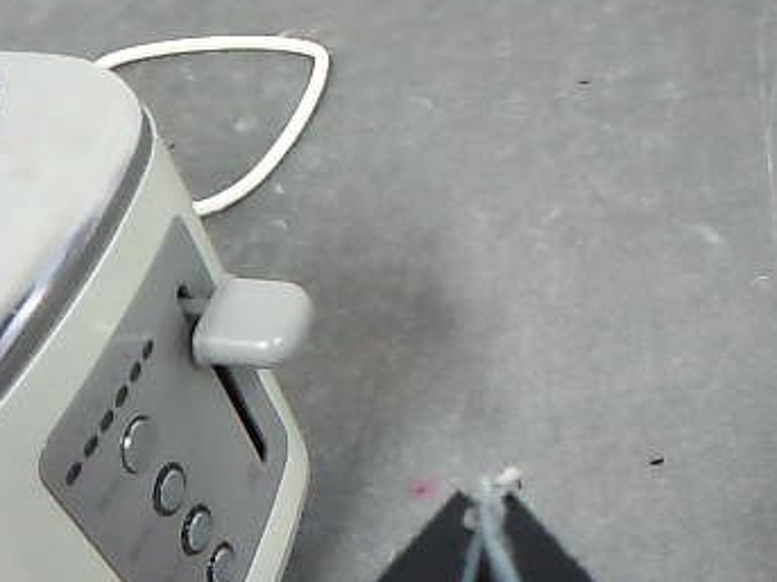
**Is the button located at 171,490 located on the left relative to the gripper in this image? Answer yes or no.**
yes

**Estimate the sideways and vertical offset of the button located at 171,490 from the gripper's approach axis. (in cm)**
Move 8.7 centimetres to the left and 7.0 centimetres down.

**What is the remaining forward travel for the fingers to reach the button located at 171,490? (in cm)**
The button located at 171,490: 12.2 centimetres.

